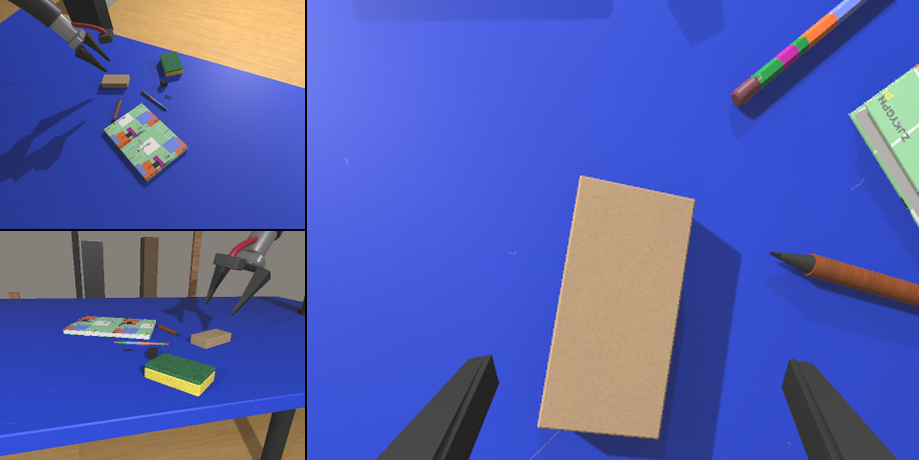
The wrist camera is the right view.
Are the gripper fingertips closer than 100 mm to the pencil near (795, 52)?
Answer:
No
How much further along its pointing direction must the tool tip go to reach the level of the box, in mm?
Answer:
57 mm in the pointing direction.
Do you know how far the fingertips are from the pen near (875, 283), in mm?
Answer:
About 152 mm.
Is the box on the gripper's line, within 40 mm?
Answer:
Yes
